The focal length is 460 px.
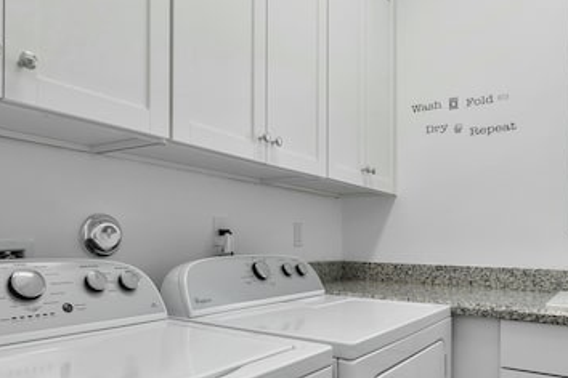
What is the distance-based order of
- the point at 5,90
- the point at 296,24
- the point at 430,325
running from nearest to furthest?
the point at 5,90
the point at 430,325
the point at 296,24

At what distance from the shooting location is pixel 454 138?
2.25m

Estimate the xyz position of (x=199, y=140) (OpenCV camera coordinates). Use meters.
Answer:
(-0.23, -0.13, 1.31)

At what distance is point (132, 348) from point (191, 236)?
0.76 metres

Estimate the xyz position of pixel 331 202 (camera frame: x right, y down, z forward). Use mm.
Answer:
(263, 82, 2474)

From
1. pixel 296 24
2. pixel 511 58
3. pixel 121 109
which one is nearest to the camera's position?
pixel 121 109

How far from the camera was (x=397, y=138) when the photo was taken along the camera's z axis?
2.43 metres

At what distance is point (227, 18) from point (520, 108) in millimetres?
1423

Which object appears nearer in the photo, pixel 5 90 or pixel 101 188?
pixel 5 90

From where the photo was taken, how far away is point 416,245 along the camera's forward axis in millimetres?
2290

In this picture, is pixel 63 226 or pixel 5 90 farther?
pixel 63 226

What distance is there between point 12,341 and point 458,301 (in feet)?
4.52

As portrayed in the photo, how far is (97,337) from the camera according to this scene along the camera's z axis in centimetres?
100

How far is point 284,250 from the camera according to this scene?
207cm

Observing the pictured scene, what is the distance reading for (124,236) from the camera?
1444mm

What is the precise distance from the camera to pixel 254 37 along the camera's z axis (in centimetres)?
154

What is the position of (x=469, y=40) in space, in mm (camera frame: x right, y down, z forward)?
(910, -714, 2262)

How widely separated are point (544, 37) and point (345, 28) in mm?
907

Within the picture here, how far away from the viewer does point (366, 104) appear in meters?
2.17

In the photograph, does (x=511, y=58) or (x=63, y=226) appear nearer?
(x=63, y=226)

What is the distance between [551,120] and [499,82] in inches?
11.8

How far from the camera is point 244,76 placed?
4.86 ft

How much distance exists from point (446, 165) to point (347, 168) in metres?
0.61
